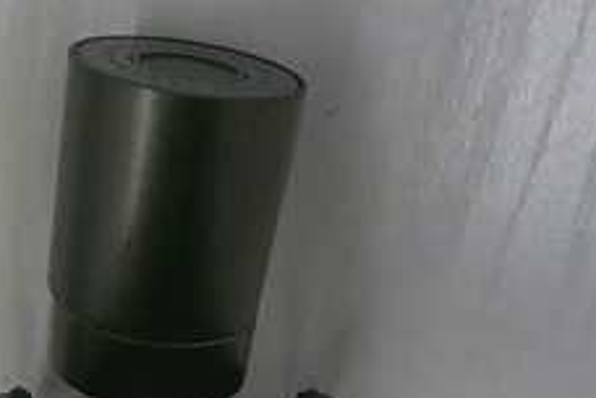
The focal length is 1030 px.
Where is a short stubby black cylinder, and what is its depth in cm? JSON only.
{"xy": [179, 129], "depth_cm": 11.1}
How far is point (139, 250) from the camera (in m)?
0.117
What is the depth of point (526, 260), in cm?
13.7
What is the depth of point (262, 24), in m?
0.128
